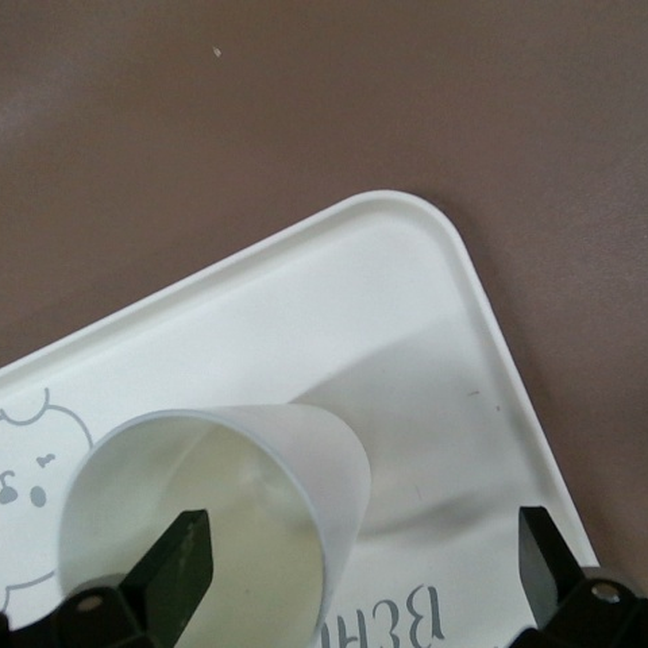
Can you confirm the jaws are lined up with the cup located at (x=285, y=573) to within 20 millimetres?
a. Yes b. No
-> b
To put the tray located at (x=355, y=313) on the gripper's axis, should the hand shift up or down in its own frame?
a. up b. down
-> a
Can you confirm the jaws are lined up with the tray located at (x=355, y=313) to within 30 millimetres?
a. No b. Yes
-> a
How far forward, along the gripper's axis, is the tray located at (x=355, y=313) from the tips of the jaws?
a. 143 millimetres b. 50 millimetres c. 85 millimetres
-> b
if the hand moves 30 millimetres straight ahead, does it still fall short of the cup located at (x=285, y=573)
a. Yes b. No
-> b
